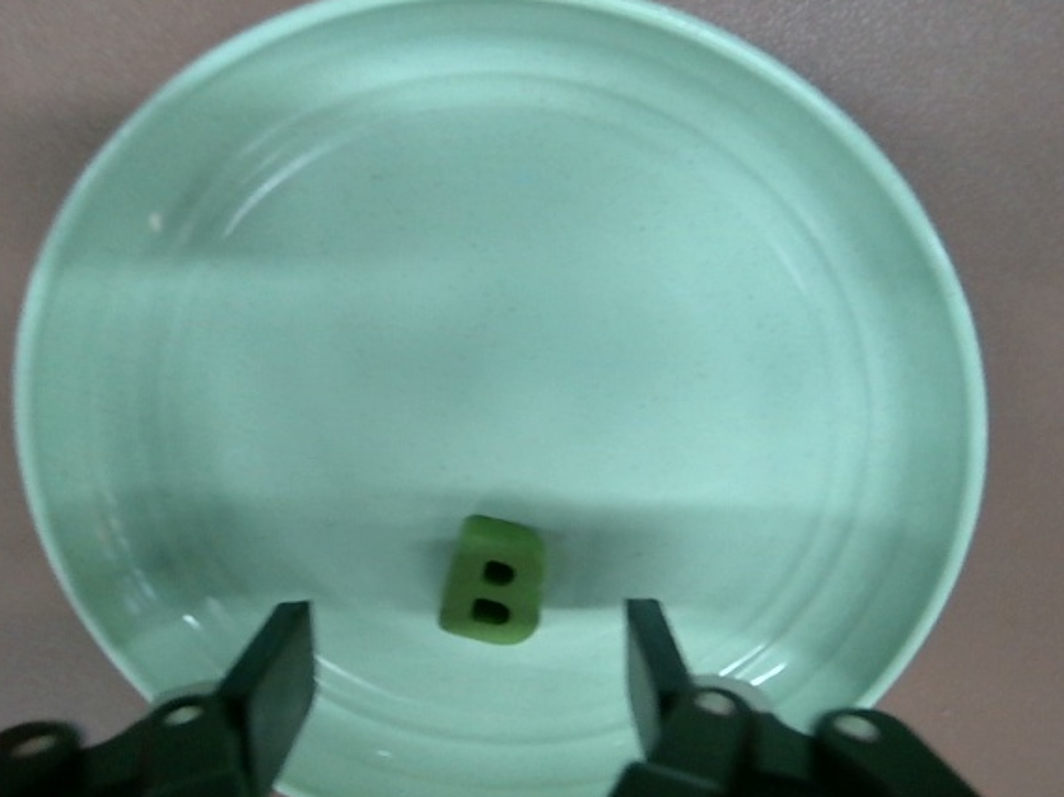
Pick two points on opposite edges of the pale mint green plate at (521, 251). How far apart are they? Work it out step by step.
Real span ≈ 18.9 cm
Edge pixels: (17, 393), (982, 393)
Span in the image = 982 - 17 = 965 px
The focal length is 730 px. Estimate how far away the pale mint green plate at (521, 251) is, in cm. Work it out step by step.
Distance from the camera = focal length * real span / span in the image = 730 * 18.9 / 965 = 14.3 cm
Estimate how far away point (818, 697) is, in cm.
16.9
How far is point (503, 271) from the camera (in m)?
0.154
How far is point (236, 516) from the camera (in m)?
0.177
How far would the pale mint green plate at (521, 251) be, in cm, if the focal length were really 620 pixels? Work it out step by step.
Distance from the camera = focal length * real span / span in the image = 620 * 18.9 / 965 = 12.1 cm
